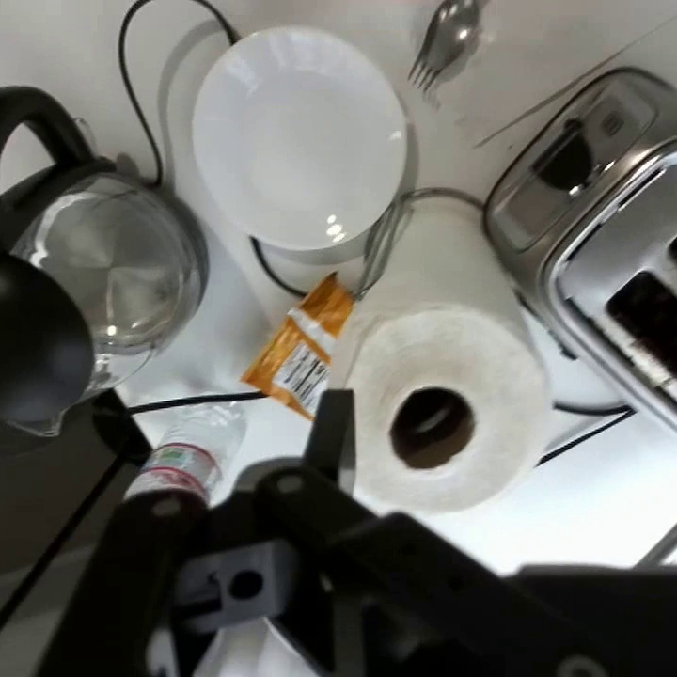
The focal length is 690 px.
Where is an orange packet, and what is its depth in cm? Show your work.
Pixel: (288, 372)
Opposite edges: (276, 399), (341, 287)
Size in pixels = sqrt((341 - 276)^2 + (399 - 287)^2) = 129 px
Actual size ≈ 12.0 cm
Depth = focal length * actual size / size in pixels = 690 * 12.0 / 129 = 64.2 cm
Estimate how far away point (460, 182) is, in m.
0.575
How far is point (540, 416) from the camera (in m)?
0.339
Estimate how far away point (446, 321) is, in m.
0.321
